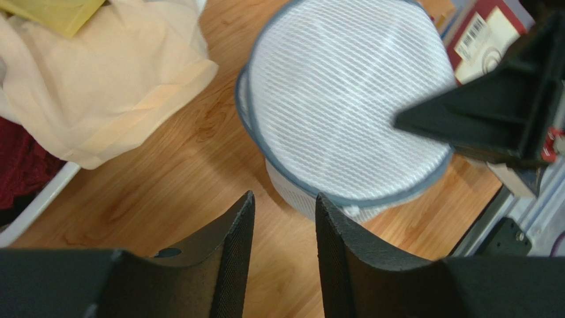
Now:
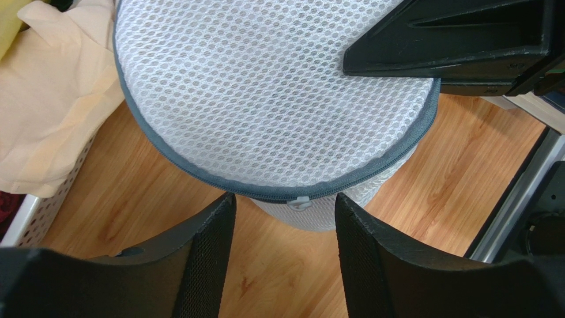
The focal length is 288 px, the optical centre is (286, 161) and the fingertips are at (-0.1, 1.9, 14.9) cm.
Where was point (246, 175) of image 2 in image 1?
[319, 183]
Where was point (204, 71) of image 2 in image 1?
[301, 105]
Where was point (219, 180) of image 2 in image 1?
[300, 182]
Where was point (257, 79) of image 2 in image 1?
[334, 117]
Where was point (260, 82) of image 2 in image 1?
[335, 120]
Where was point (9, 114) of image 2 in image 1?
[77, 83]
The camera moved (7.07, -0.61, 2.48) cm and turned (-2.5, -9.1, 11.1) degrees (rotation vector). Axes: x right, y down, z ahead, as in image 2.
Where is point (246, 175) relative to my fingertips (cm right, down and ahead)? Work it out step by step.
Match in image 1: (319, 183)
Lens distortion: small
Corrected for the turn = (319, 183) rotated by (2.5, 9.1, -11.1) degrees = (369, 159)
Parallax in x = 369 - 246 = 123 px
Pixels from centre = 369 - 286 = 83 px
Depth = (focal length × move right - pixels from centre × move ahead) / parallax = (288 × 7.07 - 83 × 2.48) / 123 = (2036.16 - 205.84) / 123 = 1830.32 / 123 = 14.9 cm
Right of the camera = (x - centre x) × depth / focal length = (246 - 286) × 14.9 / 288 = -2.1 cm
Down from the camera = (y - centre y) × depth / focal length = (175 - 161) × 14.9 / 288 = 0.7 cm
Offset = (right, down, depth) - fingertips = (-2.1, 0.7, 14.9) - (-0.1, 1.9, 14.9) = (-2.0, -1.2, 0.0) cm
Between the fingers? maybe
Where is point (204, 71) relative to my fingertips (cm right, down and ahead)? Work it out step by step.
Match in image 1: (301, 105)
Lens distortion: small
Corrected for the turn = (301, 105) rotated by (2.5, 9.1, -11.1) degrees = (335, 84)
Parallax in x = 335 - 204 = 131 px
Pixels from centre = 335 - 286 = 49 px
Depth = (focal length × move right - pixels from centre × move ahead) / parallax = (288 × 7.07 - 49 × 2.48) / 131 = (2036.16 - 121.52) / 131 = 1914.64 / 131 = 14.6 cm
Right of the camera = (x - centre x) × depth / focal length = (204 - 286) × 14.6 / 288 = -4.2 cm
Down from the camera = (y - centre y) × depth / focal length = (71 - 161) × 14.6 / 288 = -4.6 cm
Offset = (right, down, depth) - fingertips = (-4.2, -4.6, 14.6) - (-0.1, 1.9, 14.9) = (-4.1, -6.5, -0.3) cm
Between the fingers? no
